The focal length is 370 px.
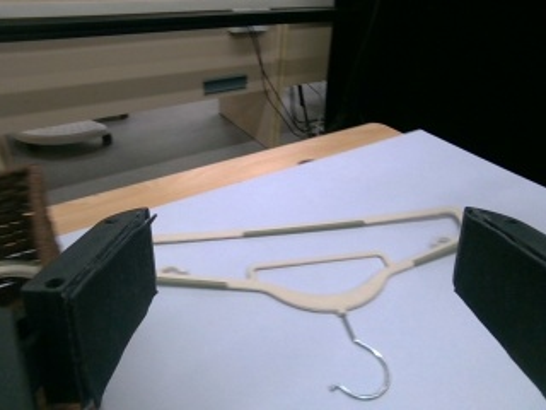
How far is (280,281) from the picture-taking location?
1.216 ft

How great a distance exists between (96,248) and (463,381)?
0.318 metres

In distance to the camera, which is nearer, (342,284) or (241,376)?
(241,376)

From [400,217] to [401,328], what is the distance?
0.553 feet

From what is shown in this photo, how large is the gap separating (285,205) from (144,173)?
4.369 ft

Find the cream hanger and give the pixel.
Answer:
[314, 279]

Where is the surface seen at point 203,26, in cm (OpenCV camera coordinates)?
(-20.4, -52.5, 108.2)

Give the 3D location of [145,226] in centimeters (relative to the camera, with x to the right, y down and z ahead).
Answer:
(-3.0, 0.5, 8.7)

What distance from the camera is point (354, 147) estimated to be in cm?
67.1

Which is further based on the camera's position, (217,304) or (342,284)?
(342,284)

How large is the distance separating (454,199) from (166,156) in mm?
1513

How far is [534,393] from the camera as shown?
29.0 centimetres

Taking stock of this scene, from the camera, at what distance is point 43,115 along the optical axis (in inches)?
49.87

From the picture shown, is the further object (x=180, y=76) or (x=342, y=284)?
(x=180, y=76)

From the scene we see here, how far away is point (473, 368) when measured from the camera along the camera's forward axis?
1.001 feet

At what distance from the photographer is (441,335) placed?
0.329m

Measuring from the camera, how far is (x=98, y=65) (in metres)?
1.284

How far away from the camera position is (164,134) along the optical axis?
6.526 ft
